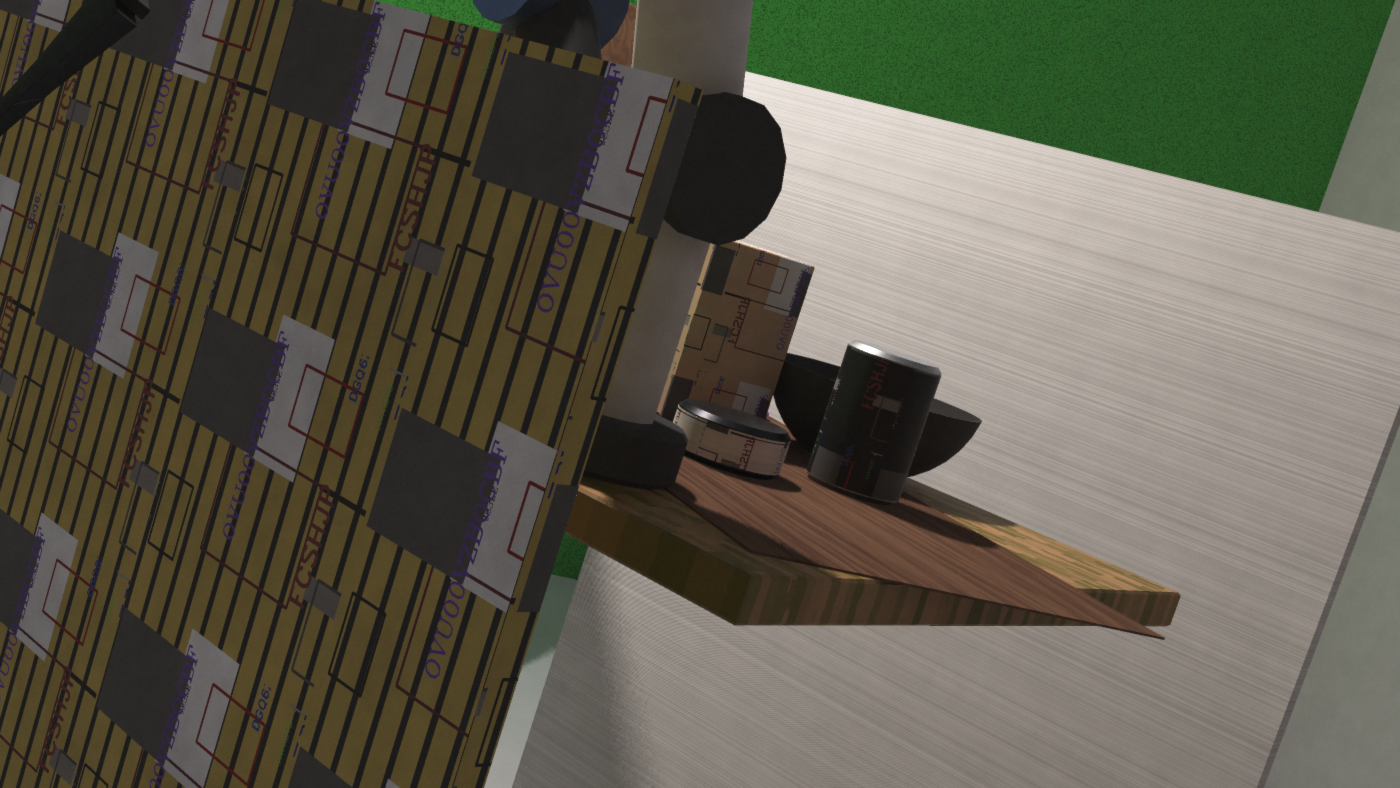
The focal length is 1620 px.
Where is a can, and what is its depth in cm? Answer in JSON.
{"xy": [873, 423], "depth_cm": 119.4}
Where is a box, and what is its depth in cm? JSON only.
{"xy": [737, 329], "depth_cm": 131.0}
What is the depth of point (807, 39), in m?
4.079
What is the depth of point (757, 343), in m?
1.319
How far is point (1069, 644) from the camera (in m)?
1.653
